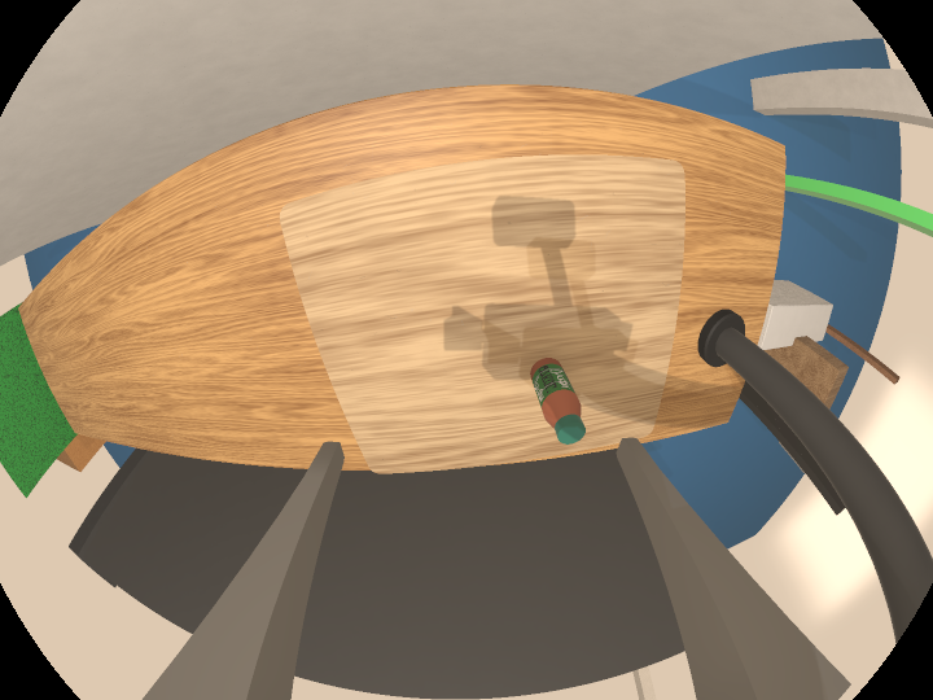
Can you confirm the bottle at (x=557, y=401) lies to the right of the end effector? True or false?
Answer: True.
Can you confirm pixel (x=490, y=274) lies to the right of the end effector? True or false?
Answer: True.
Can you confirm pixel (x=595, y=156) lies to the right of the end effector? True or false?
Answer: True.
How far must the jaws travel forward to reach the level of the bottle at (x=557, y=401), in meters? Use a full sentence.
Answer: In the gripper's forward direction, the gap from the tips to the bottle at (x=557, y=401) measures 0.180 meters.
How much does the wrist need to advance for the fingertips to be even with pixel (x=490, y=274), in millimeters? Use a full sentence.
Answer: Only counting the approach direction, pixel (x=490, y=274) is forward of the fingertip plane by 264 millimeters.
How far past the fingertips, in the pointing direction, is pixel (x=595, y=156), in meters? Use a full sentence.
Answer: Looking down the gripper's axis, the fingertips are behind pixel (x=595, y=156) by 0.263 meters.
